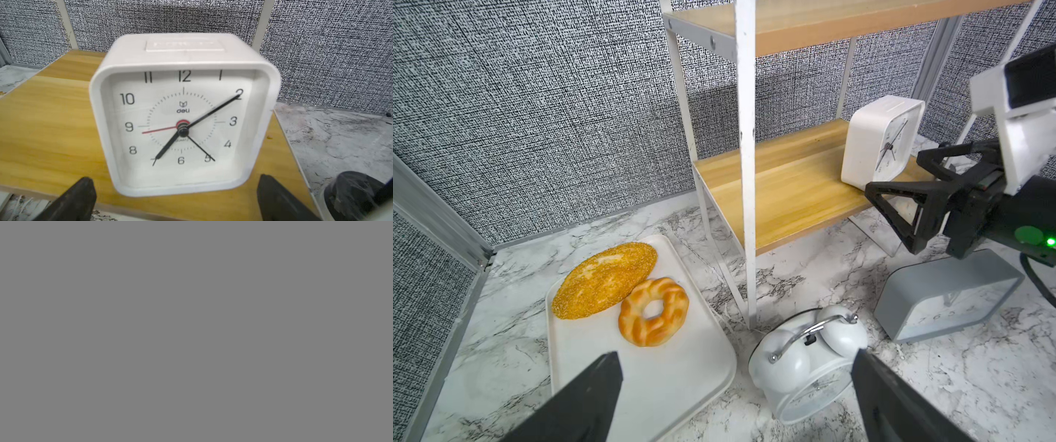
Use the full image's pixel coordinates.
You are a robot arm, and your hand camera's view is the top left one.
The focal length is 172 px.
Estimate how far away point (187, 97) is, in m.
0.093
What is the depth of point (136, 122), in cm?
10.2
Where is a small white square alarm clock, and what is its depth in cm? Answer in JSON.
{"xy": [184, 114], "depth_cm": 9.8}
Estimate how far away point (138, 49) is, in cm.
8.9
